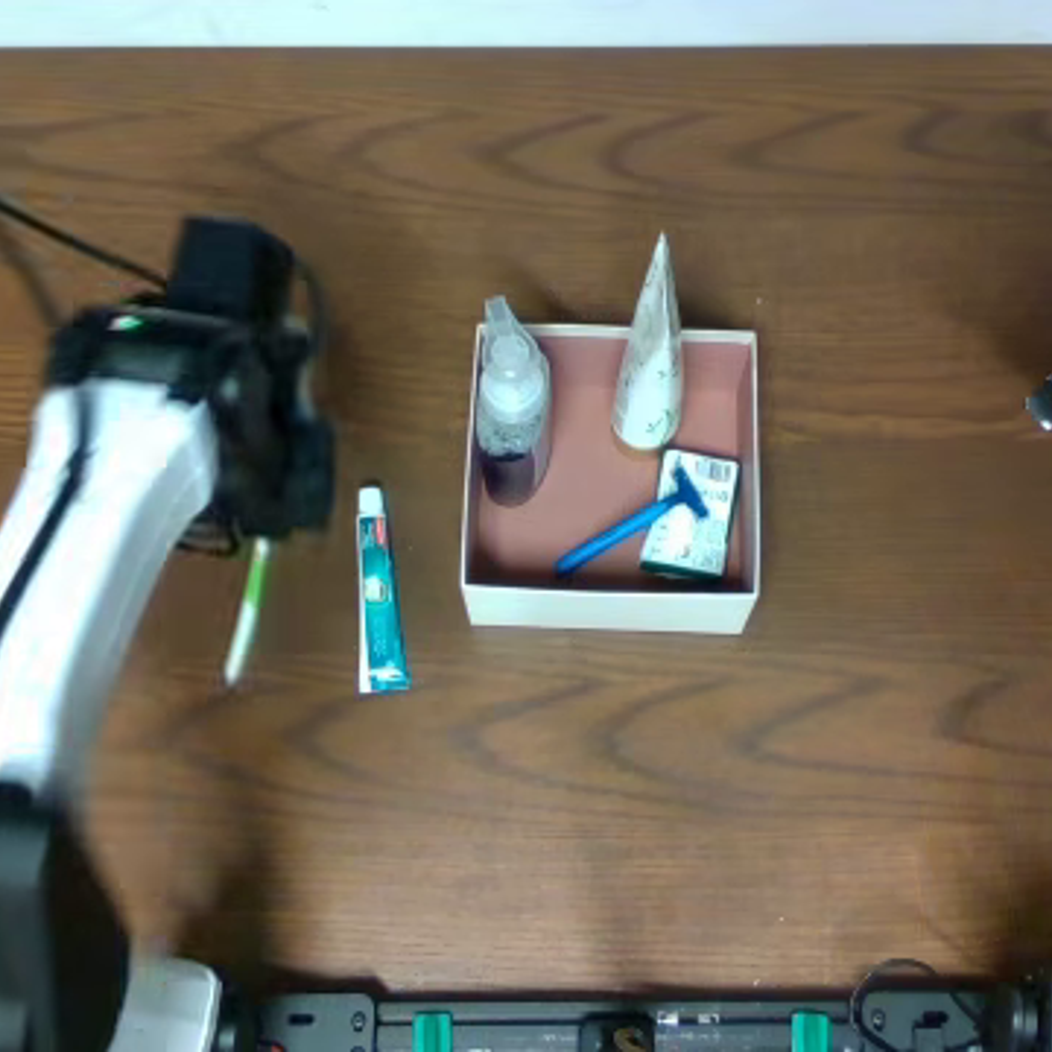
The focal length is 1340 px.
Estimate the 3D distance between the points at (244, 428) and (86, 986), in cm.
23.8
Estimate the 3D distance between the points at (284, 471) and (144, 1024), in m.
0.28
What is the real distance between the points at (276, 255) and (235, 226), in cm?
3.1
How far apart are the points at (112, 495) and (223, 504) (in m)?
0.18
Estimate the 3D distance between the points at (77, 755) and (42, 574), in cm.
6.6
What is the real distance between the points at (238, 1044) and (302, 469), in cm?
31.2
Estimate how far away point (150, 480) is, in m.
0.52
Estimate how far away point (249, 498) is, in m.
0.69
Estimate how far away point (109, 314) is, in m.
0.57
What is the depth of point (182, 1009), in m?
0.66
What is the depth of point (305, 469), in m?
0.74
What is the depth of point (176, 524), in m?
0.55
